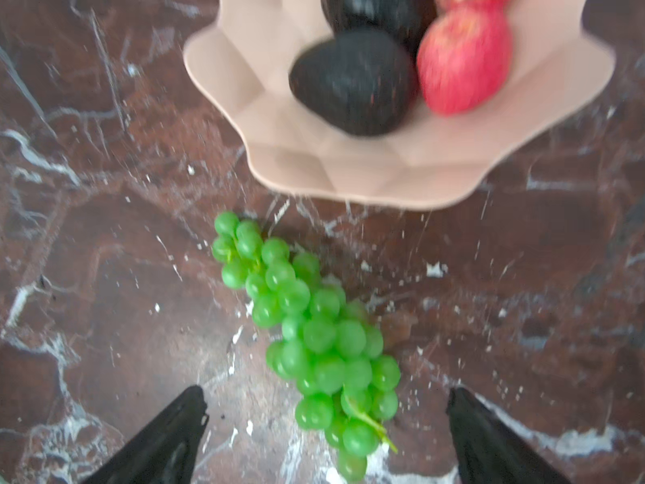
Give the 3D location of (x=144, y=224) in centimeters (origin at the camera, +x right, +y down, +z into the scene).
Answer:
(-15.8, -1.4, 24.3)

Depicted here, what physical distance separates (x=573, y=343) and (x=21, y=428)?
438 mm

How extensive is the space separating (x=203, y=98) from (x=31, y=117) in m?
0.19

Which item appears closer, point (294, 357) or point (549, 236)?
point (294, 357)

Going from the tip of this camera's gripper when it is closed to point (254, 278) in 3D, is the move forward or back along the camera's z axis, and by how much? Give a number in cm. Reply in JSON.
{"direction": "forward", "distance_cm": 7.8}

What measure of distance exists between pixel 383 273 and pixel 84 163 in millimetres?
296

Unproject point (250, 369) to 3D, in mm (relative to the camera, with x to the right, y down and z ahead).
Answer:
(-55, 92, 210)

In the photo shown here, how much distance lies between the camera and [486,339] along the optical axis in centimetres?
18.9

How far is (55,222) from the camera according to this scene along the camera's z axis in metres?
0.26

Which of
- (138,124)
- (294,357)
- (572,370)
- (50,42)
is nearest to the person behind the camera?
(294,357)

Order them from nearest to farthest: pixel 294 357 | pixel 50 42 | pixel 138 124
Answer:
pixel 294 357 → pixel 138 124 → pixel 50 42

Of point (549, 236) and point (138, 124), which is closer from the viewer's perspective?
point (549, 236)

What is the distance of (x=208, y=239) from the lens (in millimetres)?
232

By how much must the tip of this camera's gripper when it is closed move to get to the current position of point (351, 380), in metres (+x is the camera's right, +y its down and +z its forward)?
(0.014, 0.019, 0.051)

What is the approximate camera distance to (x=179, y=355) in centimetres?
22.1

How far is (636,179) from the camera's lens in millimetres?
189

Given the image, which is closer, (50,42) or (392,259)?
(392,259)

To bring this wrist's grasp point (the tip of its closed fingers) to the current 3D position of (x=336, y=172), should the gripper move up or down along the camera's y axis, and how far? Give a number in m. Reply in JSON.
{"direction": "up", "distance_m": 0.095}

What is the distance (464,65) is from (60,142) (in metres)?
0.36

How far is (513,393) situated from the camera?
181 mm

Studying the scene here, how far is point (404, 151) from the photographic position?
19.7cm

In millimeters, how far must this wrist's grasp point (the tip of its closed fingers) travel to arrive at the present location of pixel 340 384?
52

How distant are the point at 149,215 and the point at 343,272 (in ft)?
0.59

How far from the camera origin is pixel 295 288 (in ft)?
0.51

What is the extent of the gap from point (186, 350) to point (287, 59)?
0.23 meters

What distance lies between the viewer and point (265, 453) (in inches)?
7.87

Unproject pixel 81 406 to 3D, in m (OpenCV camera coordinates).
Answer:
(-0.202, 0.128, 0.228)
